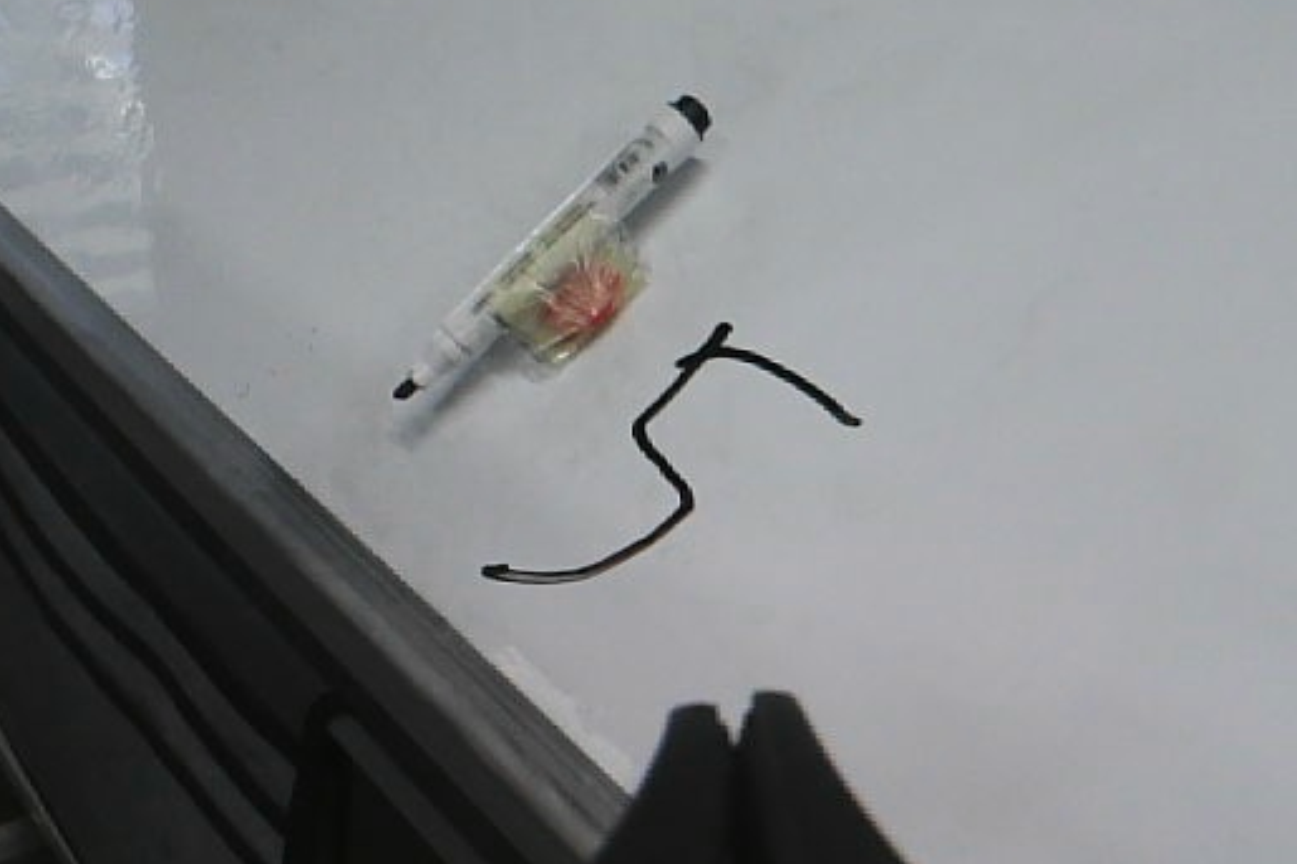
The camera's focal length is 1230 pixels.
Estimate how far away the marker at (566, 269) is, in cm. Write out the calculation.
Actual size ≈ 3.7 cm
Endpoints: (533, 235), (612, 316)
Size in pixels = √((612 − 533)² + (316 − 235)²) = 113 px
Depth = focal length × actual size ÷ size in pixels = 1230 × 3.7 ÷ 113 = 40.3 cm
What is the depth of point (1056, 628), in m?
0.293
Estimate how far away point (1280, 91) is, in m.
0.335
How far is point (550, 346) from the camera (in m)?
0.395
